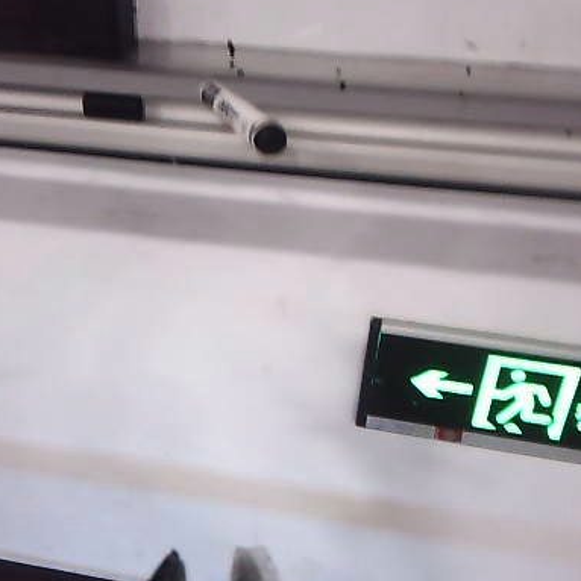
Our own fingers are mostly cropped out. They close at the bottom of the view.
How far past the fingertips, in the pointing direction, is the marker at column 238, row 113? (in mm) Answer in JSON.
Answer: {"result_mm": 276}
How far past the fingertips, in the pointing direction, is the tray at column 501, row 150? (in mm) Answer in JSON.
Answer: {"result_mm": 296}
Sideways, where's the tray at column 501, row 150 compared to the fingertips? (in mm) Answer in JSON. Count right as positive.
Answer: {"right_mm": 128}
